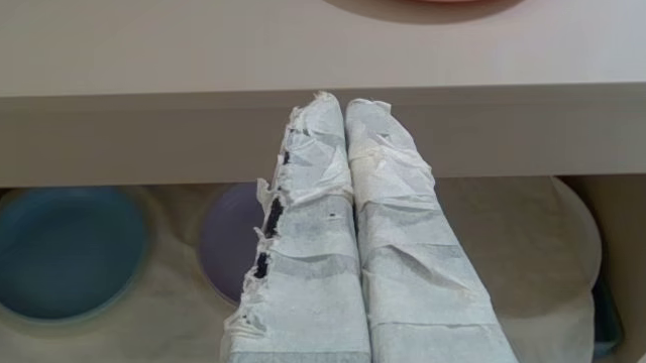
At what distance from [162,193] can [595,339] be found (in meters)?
0.573

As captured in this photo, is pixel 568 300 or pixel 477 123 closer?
pixel 477 123

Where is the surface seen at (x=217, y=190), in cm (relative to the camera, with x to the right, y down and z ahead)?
(-14.1, 1.0, 87.1)

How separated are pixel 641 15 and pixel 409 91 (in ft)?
0.599

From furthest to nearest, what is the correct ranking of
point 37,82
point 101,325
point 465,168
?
point 101,325 → point 465,168 → point 37,82

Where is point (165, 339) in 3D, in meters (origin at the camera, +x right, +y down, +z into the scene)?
(-0.188, 0.186, 0.774)

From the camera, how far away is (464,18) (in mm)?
445

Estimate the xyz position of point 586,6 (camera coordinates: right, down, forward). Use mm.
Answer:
(182, -122, 459)

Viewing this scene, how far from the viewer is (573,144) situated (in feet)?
1.507

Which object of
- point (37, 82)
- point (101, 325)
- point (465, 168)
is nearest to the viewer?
point (37, 82)

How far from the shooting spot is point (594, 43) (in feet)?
1.421

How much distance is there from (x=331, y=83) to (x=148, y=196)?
52.9 centimetres

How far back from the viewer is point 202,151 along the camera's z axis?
0.436 metres

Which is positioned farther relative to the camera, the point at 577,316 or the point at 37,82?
the point at 577,316

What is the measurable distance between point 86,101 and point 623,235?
680 mm

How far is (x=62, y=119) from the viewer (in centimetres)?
40.4

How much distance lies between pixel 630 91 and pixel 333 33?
0.190 metres

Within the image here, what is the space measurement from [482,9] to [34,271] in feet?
2.023

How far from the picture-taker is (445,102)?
0.413 m

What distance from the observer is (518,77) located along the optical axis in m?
0.409

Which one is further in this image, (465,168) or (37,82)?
(465,168)

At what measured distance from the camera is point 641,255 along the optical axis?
2.568 feet

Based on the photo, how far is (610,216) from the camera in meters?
0.855
